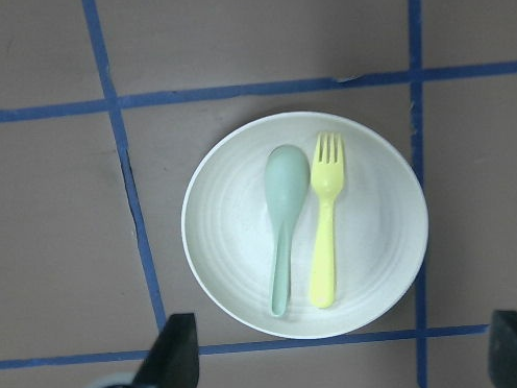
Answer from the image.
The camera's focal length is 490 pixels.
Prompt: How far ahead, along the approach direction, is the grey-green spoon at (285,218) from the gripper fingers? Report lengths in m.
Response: 0.244 meters.

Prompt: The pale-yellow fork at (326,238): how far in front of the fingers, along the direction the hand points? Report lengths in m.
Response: 0.246 meters.

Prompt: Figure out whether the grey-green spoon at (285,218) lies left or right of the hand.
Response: Left.

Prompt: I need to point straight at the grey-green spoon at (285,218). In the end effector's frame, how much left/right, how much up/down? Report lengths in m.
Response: 0.036 meters left and 0.024 meters down.

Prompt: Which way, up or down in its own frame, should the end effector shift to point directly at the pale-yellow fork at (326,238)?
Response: Down.

